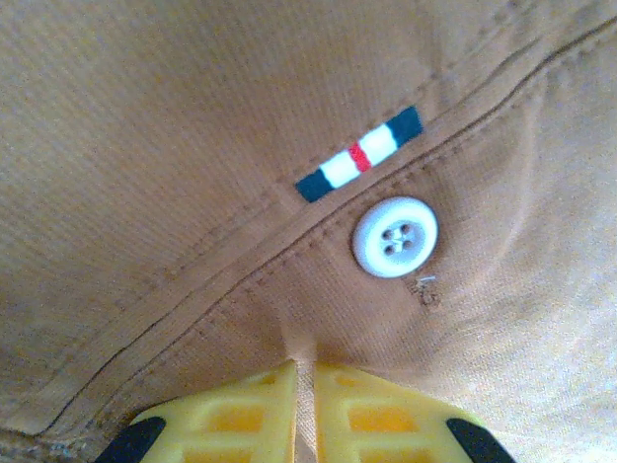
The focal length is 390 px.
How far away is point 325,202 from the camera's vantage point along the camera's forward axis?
0.07m

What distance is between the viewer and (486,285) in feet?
0.31

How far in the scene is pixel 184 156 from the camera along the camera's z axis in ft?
0.21

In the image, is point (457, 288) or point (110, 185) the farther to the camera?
point (457, 288)

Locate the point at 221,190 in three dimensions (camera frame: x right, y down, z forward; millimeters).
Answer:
(-15, -7, 67)

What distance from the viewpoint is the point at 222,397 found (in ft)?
0.23

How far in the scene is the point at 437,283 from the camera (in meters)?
0.09

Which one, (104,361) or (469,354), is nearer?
(104,361)

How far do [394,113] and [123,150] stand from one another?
1.81 inches

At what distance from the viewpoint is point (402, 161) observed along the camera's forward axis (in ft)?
0.25

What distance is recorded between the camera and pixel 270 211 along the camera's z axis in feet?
0.23

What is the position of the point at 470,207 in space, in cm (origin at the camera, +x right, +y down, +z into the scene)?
(3.4, -0.5, 8.2)

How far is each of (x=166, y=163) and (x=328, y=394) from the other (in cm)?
5.0

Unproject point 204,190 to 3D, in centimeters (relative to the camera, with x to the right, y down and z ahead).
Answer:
(-1.8, -0.7, 6.6)

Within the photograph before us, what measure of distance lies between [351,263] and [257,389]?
3.1 centimetres

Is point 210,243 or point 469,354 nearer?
point 210,243

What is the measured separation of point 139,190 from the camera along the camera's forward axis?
0.06 m

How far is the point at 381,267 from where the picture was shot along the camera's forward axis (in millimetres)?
81

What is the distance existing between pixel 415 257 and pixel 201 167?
0.05m

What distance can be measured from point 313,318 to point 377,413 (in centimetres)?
2.3

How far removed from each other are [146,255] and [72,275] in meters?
0.01
